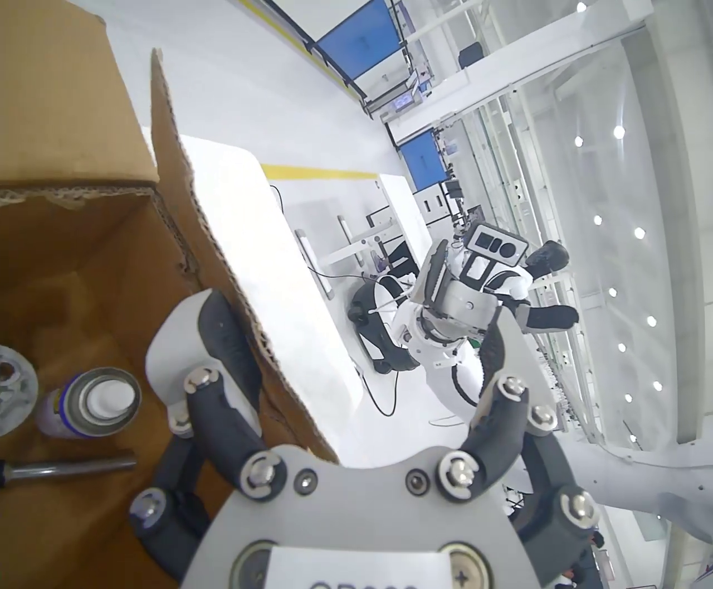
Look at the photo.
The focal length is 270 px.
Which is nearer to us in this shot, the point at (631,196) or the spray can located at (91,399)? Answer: The spray can located at (91,399)
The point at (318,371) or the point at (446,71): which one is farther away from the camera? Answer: The point at (446,71)
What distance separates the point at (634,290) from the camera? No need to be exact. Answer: 5.0 metres
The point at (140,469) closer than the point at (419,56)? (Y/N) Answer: Y
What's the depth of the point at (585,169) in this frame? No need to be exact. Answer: 5.0 metres
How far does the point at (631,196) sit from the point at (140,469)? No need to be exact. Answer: 7.0 metres
